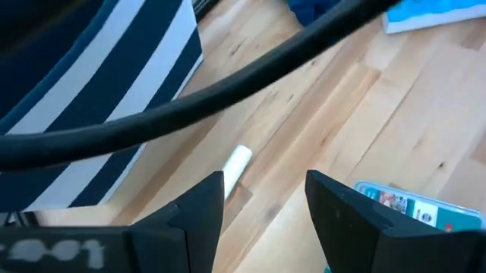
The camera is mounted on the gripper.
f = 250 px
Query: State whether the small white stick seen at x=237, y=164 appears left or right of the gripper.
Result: Left.
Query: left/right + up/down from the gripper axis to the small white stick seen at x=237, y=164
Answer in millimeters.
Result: Left by 22 mm / down by 105 mm.
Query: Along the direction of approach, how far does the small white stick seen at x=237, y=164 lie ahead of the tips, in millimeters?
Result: 234 mm.
